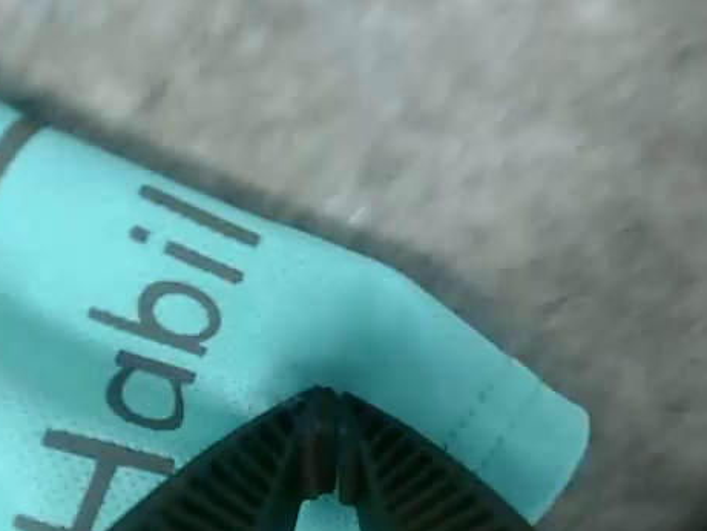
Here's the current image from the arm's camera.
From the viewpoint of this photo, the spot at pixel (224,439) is 105 millimeters away.
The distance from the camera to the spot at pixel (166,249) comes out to 108 millimeters.
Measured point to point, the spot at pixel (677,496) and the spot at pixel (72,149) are 121 millimeters apart.
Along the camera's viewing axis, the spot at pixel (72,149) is 106 millimeters out.
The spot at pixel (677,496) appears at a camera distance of 126 millimeters.
